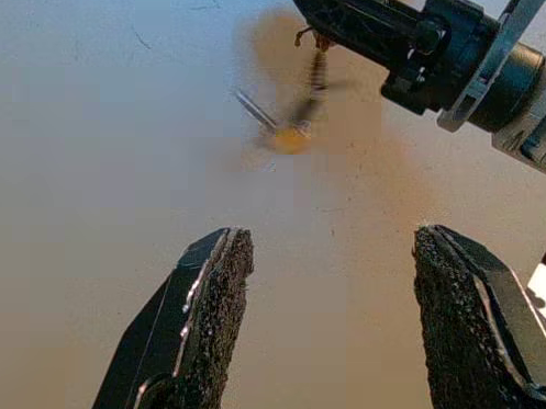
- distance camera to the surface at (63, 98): 29 cm
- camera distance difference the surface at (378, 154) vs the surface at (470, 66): 15 cm
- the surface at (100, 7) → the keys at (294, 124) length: 15 cm
